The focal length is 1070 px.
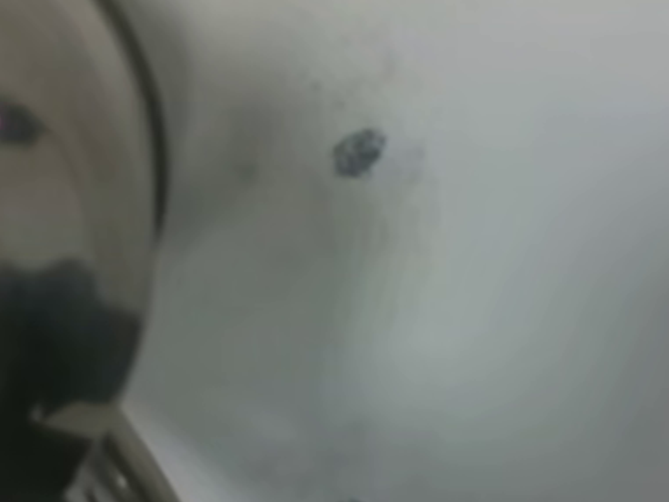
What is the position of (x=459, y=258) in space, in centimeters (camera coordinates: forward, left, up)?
(20.9, -2.4, -0.2)

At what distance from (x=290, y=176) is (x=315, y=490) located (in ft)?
0.21

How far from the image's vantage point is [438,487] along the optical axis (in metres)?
0.22

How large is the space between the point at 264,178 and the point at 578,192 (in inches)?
2.50

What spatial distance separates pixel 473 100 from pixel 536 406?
0.213ft

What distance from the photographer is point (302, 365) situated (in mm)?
204

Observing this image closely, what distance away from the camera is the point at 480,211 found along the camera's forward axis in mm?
208

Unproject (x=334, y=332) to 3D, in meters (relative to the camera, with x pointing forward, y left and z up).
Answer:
(0.205, 0.000, -0.016)

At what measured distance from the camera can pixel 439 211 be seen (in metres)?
0.21

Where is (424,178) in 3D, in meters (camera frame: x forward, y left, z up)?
(0.203, -0.017, 0.014)

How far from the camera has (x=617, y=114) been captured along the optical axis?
212 mm

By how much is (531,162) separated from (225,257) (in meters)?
0.06

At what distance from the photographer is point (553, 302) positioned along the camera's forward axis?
0.710 ft

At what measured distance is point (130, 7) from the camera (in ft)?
0.60

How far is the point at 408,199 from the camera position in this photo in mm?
203

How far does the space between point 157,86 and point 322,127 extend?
0.100 ft

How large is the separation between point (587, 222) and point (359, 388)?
57mm

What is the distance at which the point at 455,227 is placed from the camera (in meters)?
0.21
